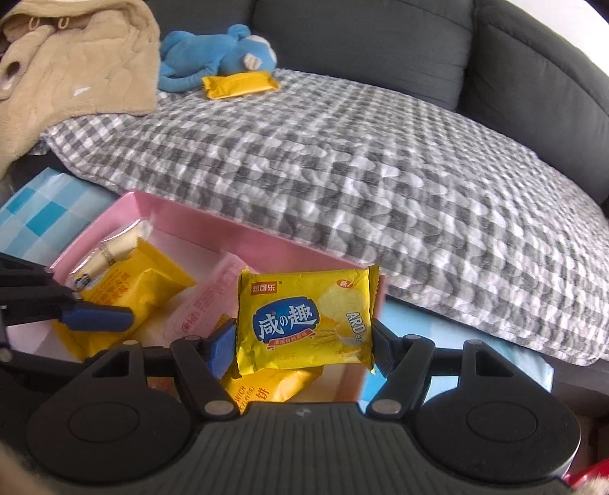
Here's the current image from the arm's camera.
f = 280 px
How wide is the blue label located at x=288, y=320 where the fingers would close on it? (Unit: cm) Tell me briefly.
Somewhere near 2.1 cm.
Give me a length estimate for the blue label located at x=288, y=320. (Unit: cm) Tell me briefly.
close to 3.1 cm
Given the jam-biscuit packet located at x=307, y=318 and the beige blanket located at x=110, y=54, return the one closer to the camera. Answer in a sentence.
I'd say the jam-biscuit packet.
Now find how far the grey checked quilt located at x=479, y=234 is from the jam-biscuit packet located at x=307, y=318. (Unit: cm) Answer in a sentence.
That's roughly 19.8 cm.
